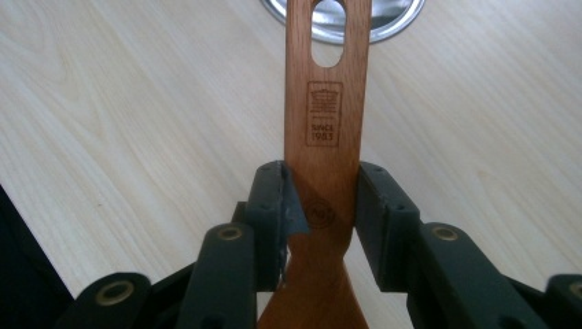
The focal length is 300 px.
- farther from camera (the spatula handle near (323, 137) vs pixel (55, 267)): Pixel (55, 267).
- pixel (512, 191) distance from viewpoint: 21.3 cm.
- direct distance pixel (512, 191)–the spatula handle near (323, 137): 19.8 cm.
